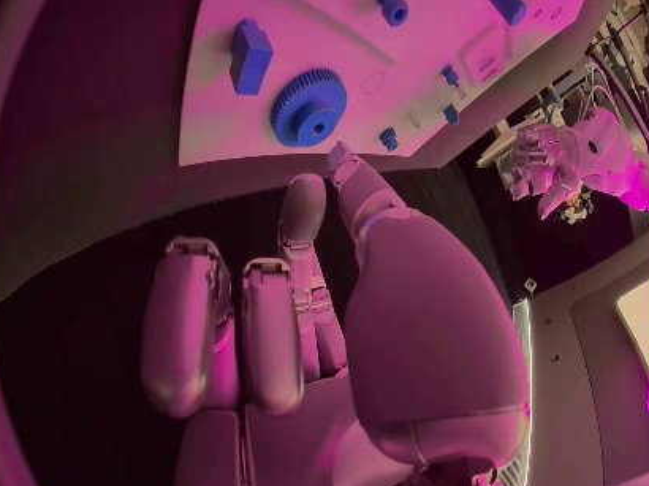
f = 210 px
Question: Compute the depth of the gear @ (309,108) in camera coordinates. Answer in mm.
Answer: 134

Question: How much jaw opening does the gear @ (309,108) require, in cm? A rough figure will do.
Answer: 6

